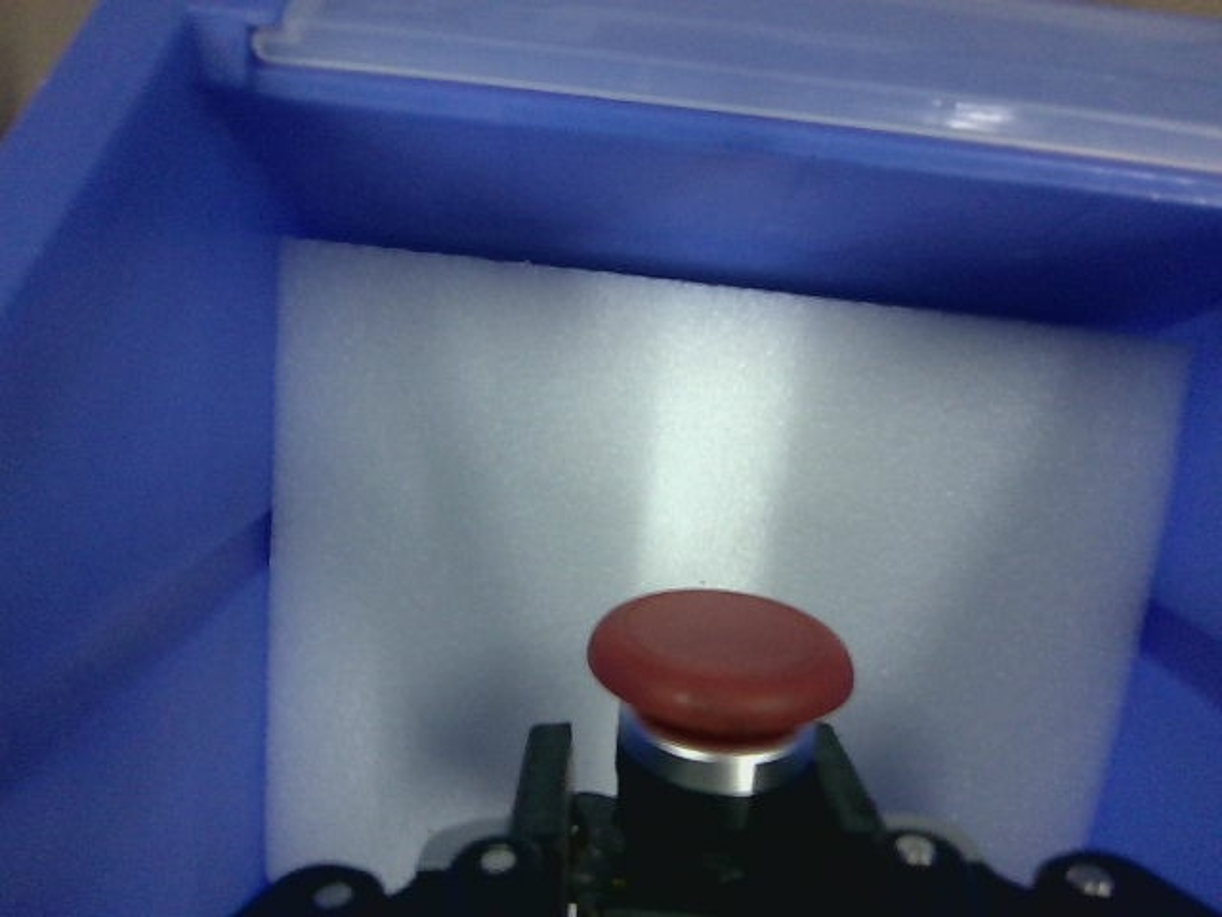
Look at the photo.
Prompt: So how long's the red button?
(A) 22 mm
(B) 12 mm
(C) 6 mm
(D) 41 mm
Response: D

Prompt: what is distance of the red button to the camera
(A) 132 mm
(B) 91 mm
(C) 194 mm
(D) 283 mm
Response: A

